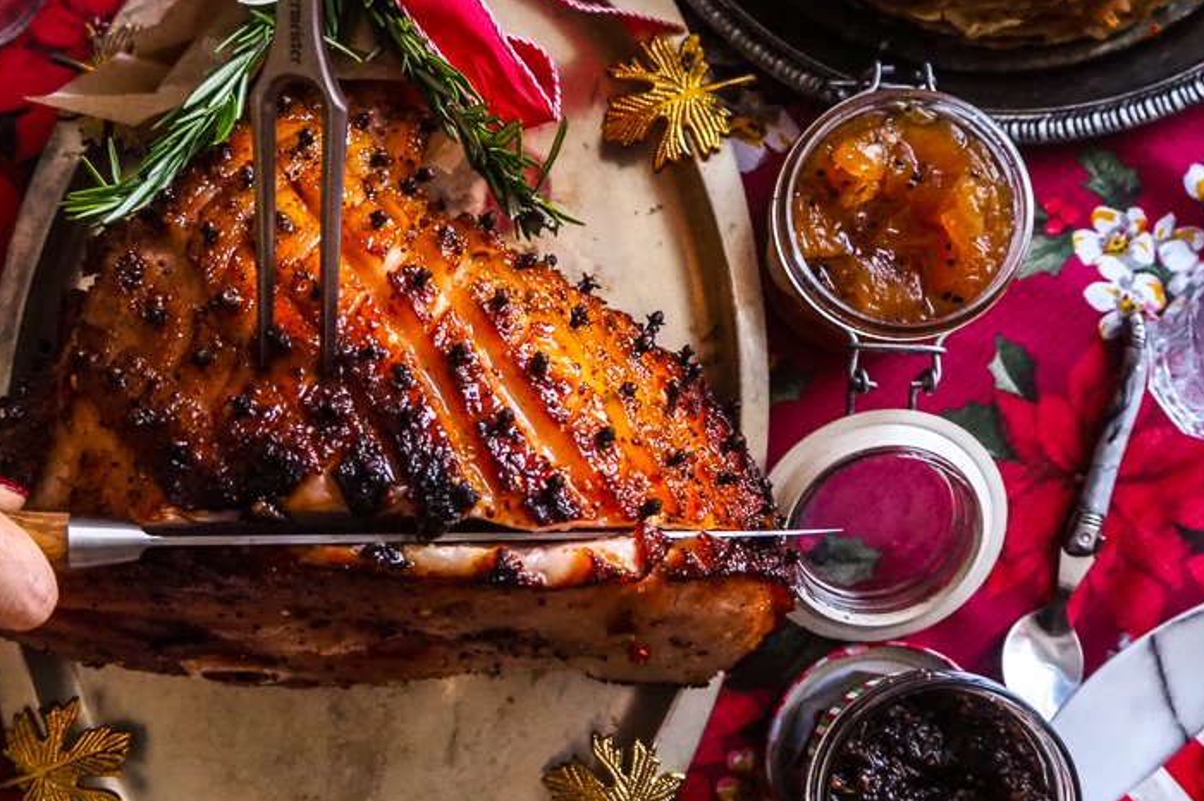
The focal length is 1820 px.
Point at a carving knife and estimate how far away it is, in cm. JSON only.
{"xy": [245, 533], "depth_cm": 56.2}
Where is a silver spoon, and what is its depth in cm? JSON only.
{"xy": [1050, 628], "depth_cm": 69.8}
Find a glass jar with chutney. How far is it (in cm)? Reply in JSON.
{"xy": [898, 219], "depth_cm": 66.4}
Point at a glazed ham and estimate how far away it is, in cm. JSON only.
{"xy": [386, 444], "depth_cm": 56.9}
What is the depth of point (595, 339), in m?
0.603
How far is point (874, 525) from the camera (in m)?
0.687
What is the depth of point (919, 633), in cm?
70.3
